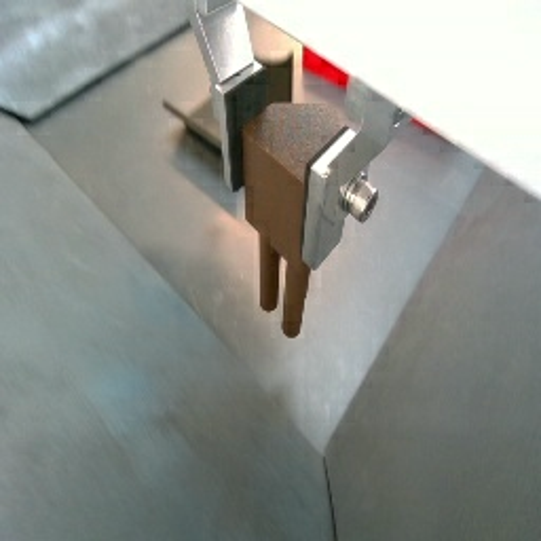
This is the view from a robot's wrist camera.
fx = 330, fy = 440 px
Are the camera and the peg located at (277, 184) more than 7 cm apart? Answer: Yep
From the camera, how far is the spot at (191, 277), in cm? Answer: ~32.2 cm
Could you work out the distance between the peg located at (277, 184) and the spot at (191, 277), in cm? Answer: ~21.2 cm
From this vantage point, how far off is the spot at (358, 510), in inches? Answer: ~7.2 in
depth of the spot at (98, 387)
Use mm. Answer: ~179 mm
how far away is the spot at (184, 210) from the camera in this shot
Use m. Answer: ~0.366 m
